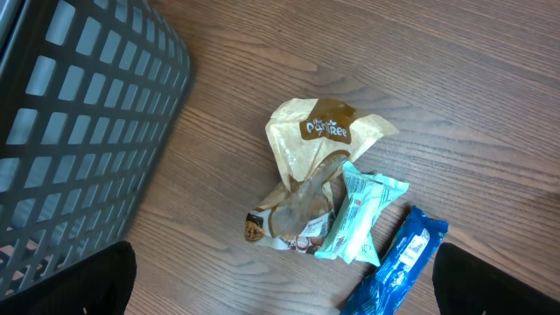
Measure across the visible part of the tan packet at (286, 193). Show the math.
Real span ≈ 18.4 cm
Edges: (254, 242), (346, 105)
Span in pixels = √((346 - 254)² + (242 - 105)²) = 165 px
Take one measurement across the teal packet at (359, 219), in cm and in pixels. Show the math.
Real span ≈ 11.1 cm
Edges: (344, 260), (376, 174)
Span in pixels = √((376 - 344)² + (260 - 174)²) = 92 px
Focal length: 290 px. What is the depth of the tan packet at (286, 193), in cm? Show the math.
Distance = focal length · real span / span in pixels = 290 · 18.4 / 165 = 32.3 cm
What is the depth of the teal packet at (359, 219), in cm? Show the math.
Distance = focal length · real span / span in pixels = 290 · 11.1 / 92 = 35.0 cm
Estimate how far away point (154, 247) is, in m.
0.430
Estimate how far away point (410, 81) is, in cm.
36.5
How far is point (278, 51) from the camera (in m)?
0.391
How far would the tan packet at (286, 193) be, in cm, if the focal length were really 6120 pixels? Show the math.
Distance = focal length · real span / span in pixels = 6120 · 18.4 / 165 = 682.5 cm
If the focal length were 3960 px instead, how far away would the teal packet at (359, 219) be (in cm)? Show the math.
Distance = focal length · real span / span in pixels = 3960 · 11.1 / 92 = 477.8 cm
